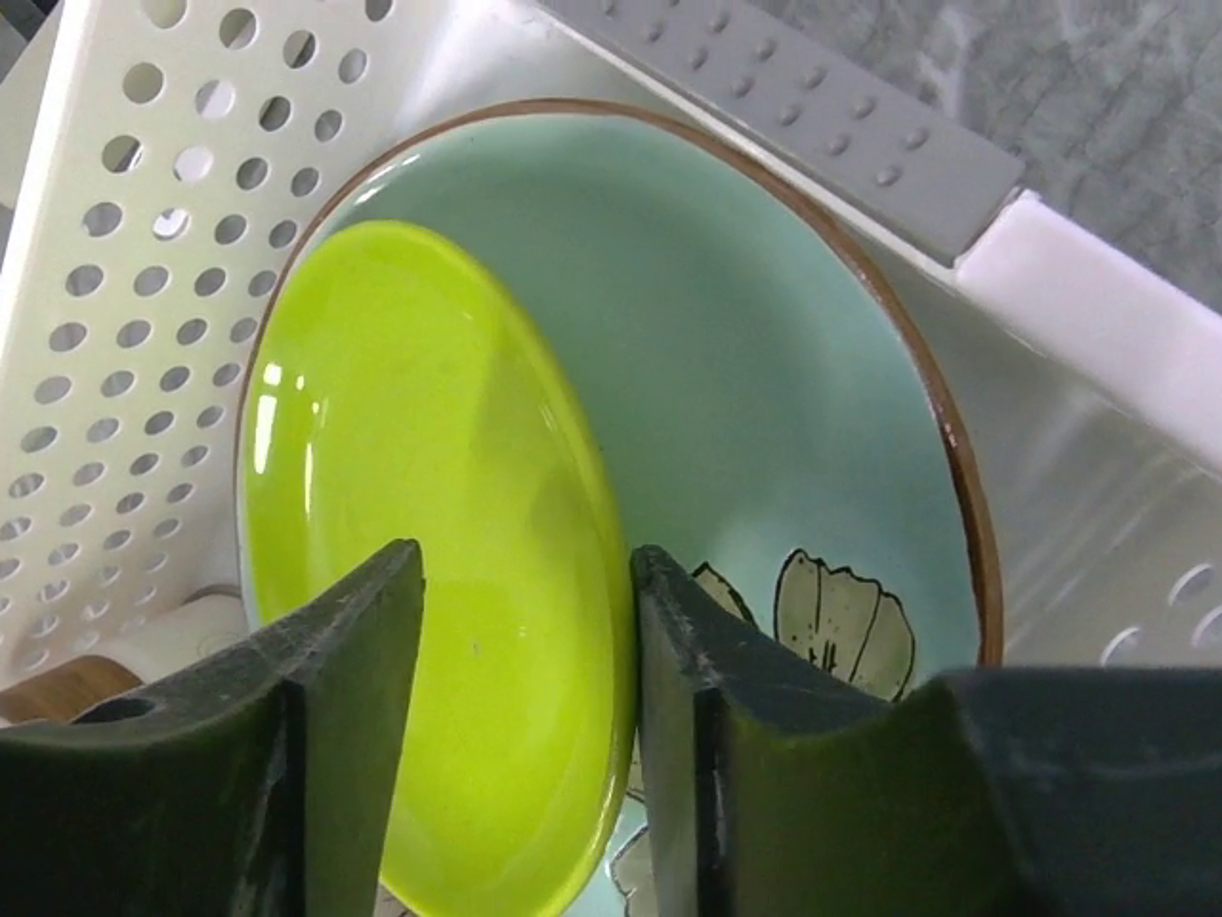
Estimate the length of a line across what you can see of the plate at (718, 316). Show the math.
Real span ≈ 14.1 cm
Edges: (436, 128), (1002, 613)
Apparent span = √((1002 - 436)² + (613 - 128)²) = 745 px
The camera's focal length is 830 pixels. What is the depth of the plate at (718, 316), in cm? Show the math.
Depth = focal length · real span / apparent span = 830 · 14.1 / 745 = 15.7 cm
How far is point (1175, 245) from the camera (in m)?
0.141
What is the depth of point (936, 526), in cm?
12.9
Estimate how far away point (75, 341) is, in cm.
18.7
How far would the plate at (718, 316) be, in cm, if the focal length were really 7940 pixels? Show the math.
Depth = focal length · real span / apparent span = 7940 · 14.1 / 745 = 150.3 cm
